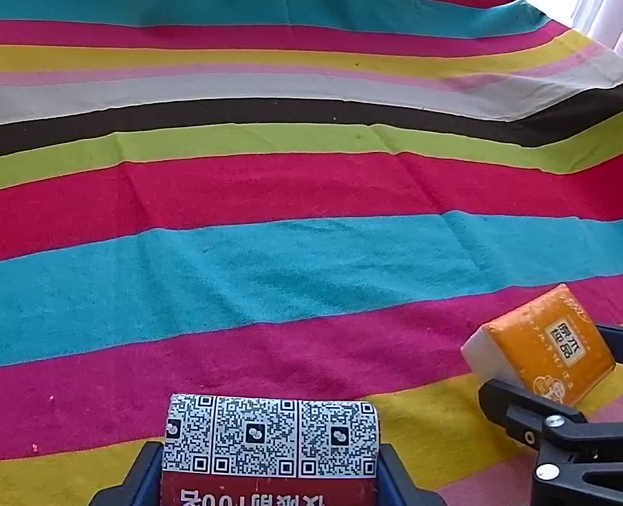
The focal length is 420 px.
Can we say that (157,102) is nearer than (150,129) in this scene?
No

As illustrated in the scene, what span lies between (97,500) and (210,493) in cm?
2.8

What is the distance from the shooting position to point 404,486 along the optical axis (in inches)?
3.49

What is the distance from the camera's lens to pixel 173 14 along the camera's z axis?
0.402 metres

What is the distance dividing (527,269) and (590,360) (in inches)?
4.12

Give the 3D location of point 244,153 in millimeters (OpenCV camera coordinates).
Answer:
(-42, -66, 269)

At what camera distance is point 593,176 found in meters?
0.391

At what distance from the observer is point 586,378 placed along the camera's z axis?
15.4 cm

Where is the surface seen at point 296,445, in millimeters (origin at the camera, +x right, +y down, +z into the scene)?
(-3, 48, 99)

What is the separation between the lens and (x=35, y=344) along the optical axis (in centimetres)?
15.0

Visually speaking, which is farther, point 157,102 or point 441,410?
point 157,102

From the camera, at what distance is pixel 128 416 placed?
14.0 centimetres

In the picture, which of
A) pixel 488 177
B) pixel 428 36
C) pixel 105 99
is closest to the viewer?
pixel 105 99

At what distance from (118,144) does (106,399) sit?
0.180 metres

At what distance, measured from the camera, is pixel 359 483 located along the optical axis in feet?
0.313

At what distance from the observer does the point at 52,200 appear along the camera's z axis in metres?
0.210

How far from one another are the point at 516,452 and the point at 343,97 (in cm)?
31.2
